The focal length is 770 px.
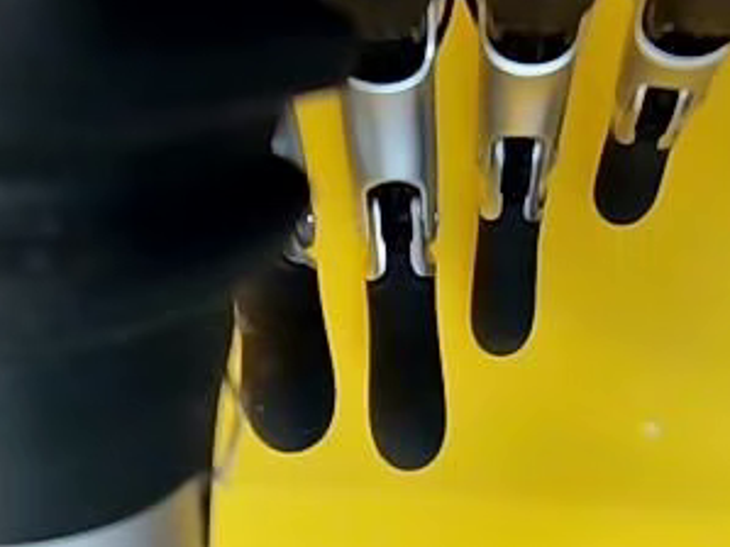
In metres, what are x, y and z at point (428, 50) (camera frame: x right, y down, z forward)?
(0.008, -0.029, 0.107)

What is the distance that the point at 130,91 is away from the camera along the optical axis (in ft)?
0.14

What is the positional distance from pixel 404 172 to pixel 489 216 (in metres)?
0.04

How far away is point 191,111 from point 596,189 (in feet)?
0.44

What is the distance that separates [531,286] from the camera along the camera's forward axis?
161 mm

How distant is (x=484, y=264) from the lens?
0.513 feet

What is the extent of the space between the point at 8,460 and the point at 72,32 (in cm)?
3.4

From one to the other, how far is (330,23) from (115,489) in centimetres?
4.0

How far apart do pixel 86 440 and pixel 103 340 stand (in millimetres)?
11

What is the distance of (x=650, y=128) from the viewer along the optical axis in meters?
0.14

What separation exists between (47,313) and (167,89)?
0.053 feet

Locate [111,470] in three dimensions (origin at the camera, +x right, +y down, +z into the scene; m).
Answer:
(-0.021, 0.016, 0.062)

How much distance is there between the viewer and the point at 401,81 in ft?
0.36

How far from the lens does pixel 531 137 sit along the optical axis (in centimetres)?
13.6

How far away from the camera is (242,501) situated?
15.1 cm

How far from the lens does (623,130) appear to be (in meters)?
0.14

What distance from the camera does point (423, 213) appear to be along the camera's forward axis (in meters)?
0.13

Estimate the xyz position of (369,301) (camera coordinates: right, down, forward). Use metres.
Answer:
(0.001, 0.005, 0.135)
